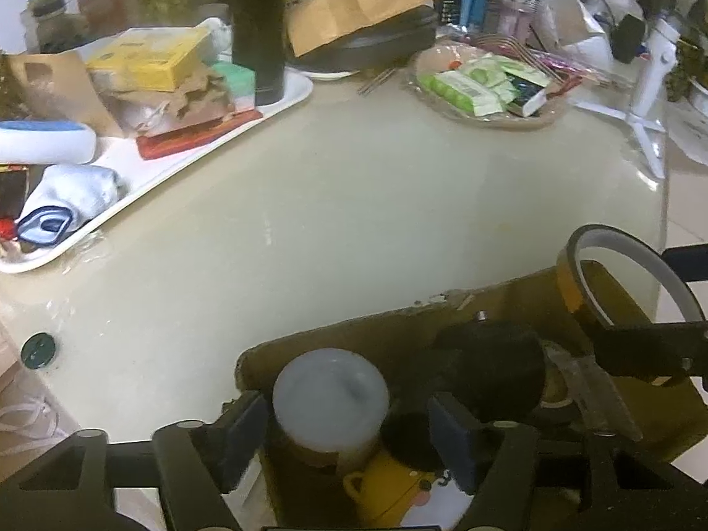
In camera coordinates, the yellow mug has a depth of 8 in.
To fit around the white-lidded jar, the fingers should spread 2 in.
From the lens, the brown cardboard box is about 9 in away.
